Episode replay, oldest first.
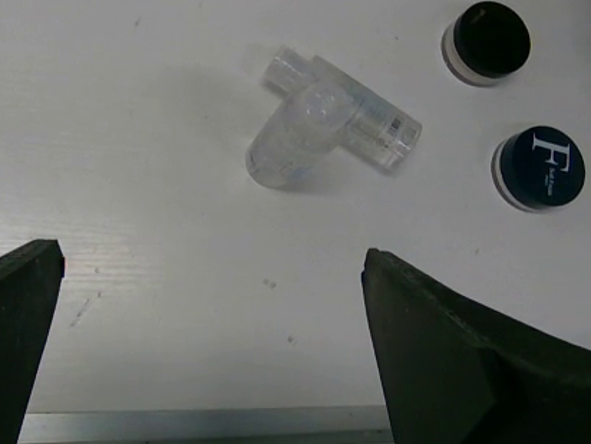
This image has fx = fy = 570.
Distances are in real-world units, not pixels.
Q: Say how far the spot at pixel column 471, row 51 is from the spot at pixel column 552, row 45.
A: About 0.102 m.
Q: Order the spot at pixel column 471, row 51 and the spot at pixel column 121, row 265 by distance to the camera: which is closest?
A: The spot at pixel column 121, row 265.
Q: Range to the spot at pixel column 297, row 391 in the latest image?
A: About 0.386 m.
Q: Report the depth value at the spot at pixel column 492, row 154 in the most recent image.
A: About 0.461 m.
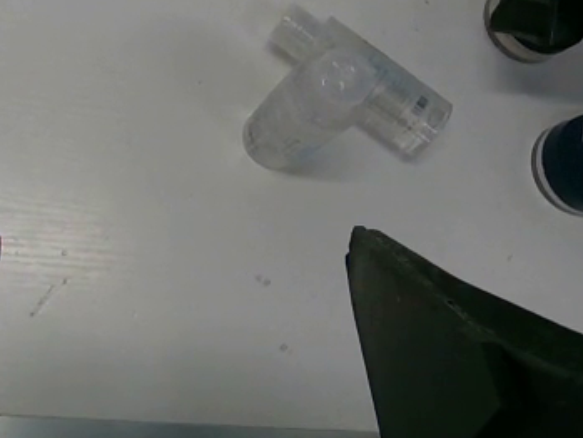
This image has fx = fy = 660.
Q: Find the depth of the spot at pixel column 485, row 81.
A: About 0.457 m.
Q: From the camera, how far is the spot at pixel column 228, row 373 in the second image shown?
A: About 0.379 m.
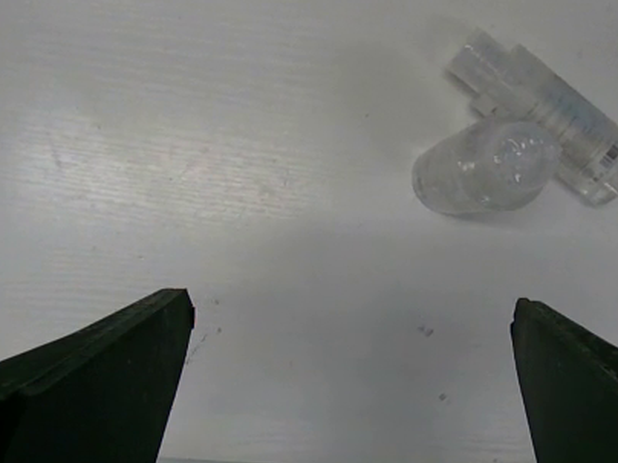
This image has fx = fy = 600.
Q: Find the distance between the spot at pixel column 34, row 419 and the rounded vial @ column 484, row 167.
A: About 0.186 m.
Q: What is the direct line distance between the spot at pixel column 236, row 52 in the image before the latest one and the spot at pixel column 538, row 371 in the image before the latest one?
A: About 0.354 m.
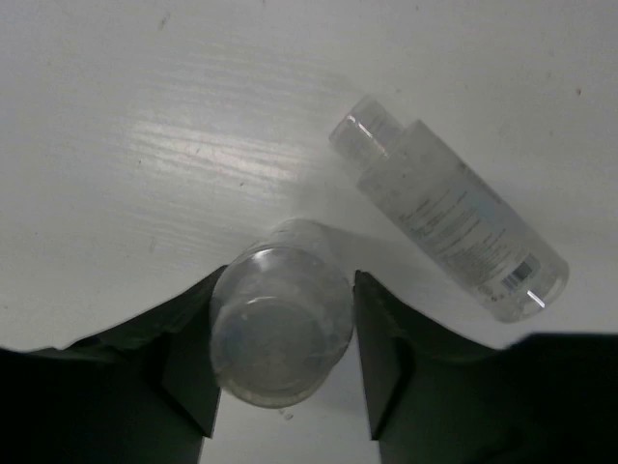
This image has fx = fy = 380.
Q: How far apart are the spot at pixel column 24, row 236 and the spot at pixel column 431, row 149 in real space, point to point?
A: About 0.207 m.
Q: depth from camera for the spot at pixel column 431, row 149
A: About 0.156 m.
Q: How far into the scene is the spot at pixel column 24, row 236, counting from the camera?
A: About 0.196 m.
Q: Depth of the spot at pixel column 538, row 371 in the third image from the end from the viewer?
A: About 0.078 m.
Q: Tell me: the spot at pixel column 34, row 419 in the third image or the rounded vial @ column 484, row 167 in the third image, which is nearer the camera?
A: The spot at pixel column 34, row 419 in the third image.
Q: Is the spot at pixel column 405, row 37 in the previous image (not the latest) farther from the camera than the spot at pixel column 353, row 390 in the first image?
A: No.
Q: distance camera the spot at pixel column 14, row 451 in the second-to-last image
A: About 0.079 m.
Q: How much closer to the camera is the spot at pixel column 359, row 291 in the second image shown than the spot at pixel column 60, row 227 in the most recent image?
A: 0.050 m.
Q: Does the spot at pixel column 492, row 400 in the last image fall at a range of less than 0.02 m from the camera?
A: No.
